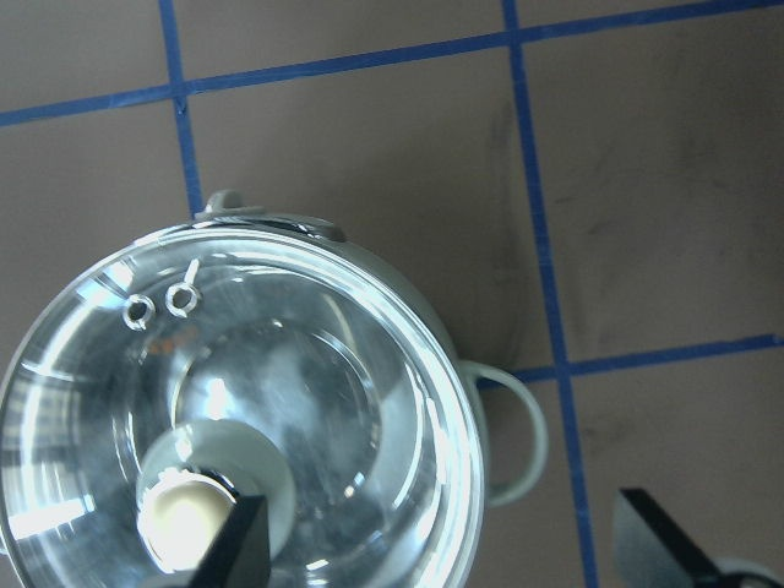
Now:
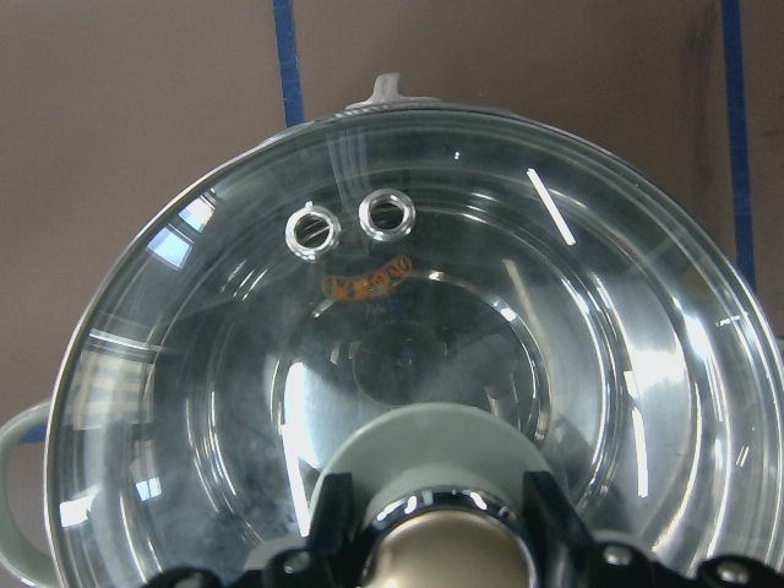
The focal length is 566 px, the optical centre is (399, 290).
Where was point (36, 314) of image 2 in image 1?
out of view
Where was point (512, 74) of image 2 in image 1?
[356, 165]
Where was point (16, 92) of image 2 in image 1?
out of view
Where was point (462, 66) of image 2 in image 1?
[318, 162]
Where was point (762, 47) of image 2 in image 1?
[551, 134]
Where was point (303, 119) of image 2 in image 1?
[202, 206]
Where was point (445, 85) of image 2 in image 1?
[306, 176]
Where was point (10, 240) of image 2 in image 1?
out of view
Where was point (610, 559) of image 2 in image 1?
on the gripper
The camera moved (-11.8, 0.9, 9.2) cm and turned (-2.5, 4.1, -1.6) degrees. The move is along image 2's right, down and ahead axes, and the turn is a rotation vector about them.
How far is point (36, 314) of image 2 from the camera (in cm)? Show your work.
Same point in image 1: out of view, so can't triangulate
Depth by eye ≈ 30.9 cm
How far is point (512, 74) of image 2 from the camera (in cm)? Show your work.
Same point in image 1: (356, 165)
Lens distortion: small
Corrected for the turn = (356, 165) rotated by (2.5, -4.1, 1.6) degrees = (318, 136)
Disparity in x = 318 - 512 = -194 px
Pixels from centre = 318 - 399 = -81 px
Depth = (focal length × move right - pixels from centre × move ahead) / disparity = (566 × (-11.8) - (-81) × 9.2) / (-194) = (-6678.8 - (-745.2)) / (-194) = -5933.6 / (-194) = 30.6 cm
